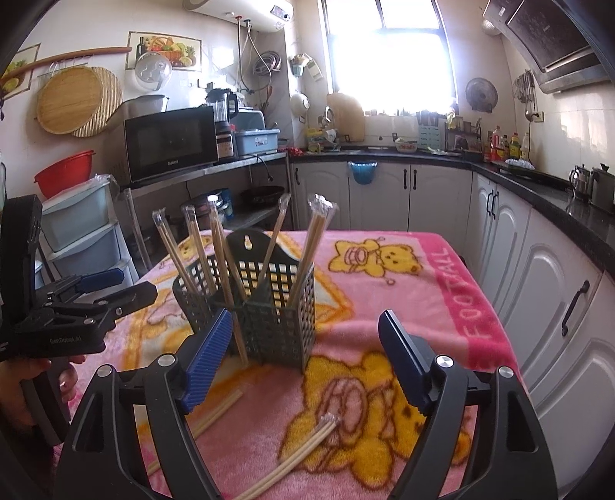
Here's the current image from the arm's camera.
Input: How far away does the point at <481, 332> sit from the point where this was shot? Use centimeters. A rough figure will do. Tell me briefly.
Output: In this image, the depth of the point at <481, 332> is roughly 27 cm.
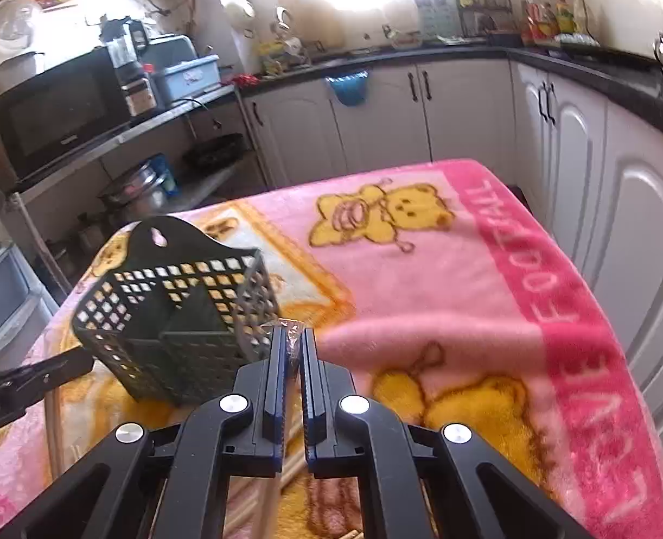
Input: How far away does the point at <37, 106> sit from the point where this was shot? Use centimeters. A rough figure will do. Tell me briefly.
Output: In this image, the depth of the point at <37, 106> is roughly 53 cm.
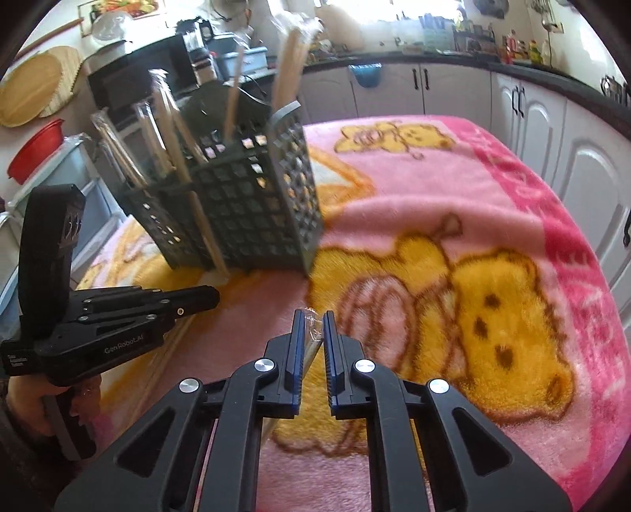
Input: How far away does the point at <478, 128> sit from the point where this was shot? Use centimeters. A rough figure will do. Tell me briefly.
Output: In this image, the depth of the point at <478, 128> is roughly 36 cm.
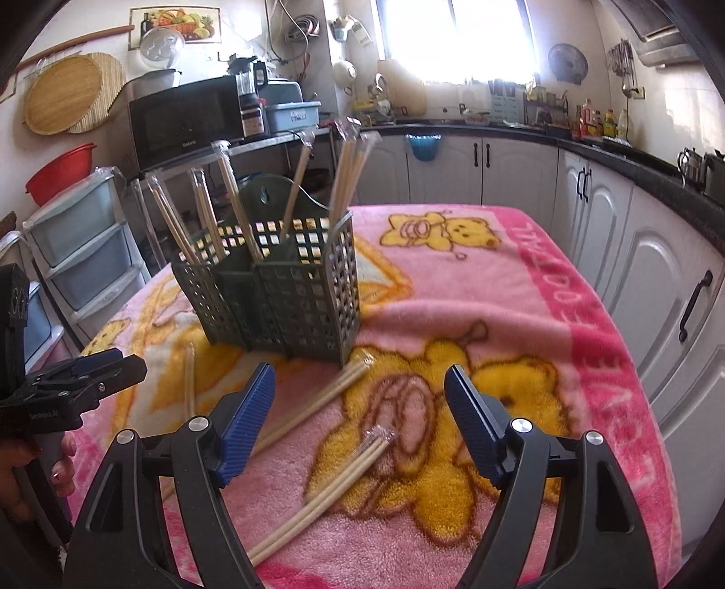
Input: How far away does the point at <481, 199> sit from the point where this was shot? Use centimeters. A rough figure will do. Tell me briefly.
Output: In this image, the depth of the point at <481, 199> is roughly 131 cm.
